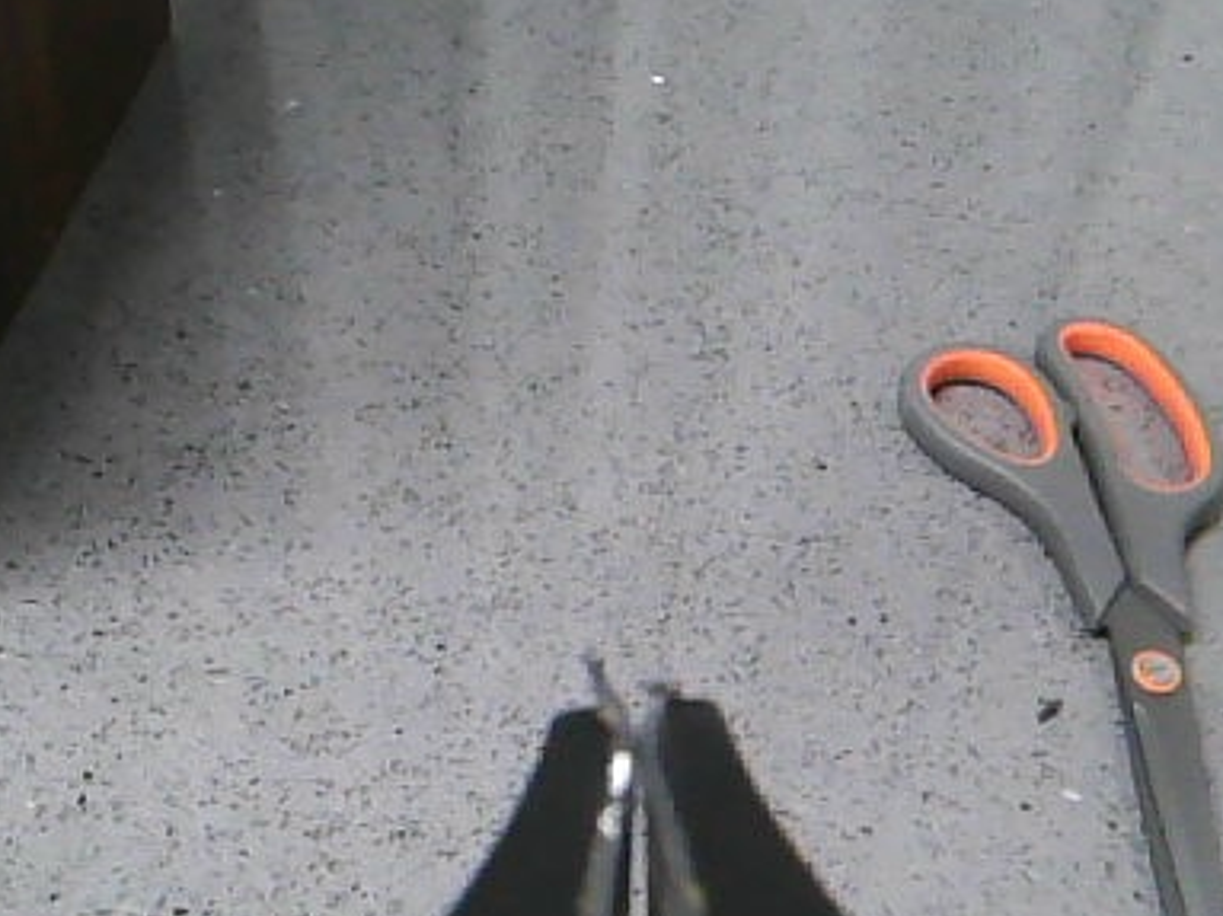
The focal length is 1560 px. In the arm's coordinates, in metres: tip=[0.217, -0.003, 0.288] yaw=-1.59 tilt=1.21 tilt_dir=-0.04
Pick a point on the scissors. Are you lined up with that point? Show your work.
Scissors: at (1131, 601)
Where the gripper would land, going straight down: below the image
Error right in the image ≈ 0.123 m
Error up in the image ≈ 0.168 m
Image right, in the arm's axes = (cos(yaw), sin(yaw)) = (cos(-1.59), sin(-1.59)) = (-0.019, -1.000)
Image up, in the arm's axes = (-sin(yaw), cos(yaw)) = (1.000, -0.019)
Move = error right × image right + error up × image up = 0.123 × (-0.019, -1.000) + 0.168 × (1.000, -0.019) = (0.166, -0.126) m
Goal = tip + move = (0.217, -0.003) + (0.166, -0.126) = (0.383, -0.129) m
Distance to move = √(0.166² + (-0.126)²) = 0.208 m
Lined up (within 0.02 m)? 0.208 ≥ 0.02, so no
